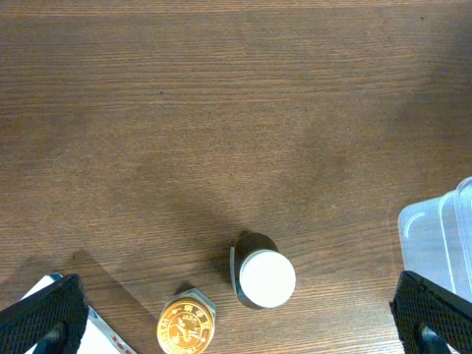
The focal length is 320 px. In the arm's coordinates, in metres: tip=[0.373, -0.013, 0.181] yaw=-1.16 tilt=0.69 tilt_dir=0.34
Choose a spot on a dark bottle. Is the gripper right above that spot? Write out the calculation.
Dark bottle: pixel (264, 277)
Going straight down, the gripper lands at: (227, 266)
Offset right in the image ≈ 0.018 m
Offset up in the image ≈ -0.002 m
Image right, in the arm's axes = (cos(yaw), sin(yaw)) = (cos(-1.16), sin(-1.16)) = (0.399, -0.917)
Image up, in the arm's axes = (-sin(yaw), cos(yaw)) = (0.917, 0.399)
Move = offset right · image right + offset up · image up = 0.018 · (0.399, -0.917) + (-0.002) · (0.917, 0.399) = (0.005, -0.017) m
New position = tip + move = (0.373, -0.013) + (0.005, -0.017) = (0.378, -0.030) m
Length of the move = √(0.005² + (-0.017)²) = 0.018 m
Lined up (within 0.02 m)? 0.018 < 0.02, so yes
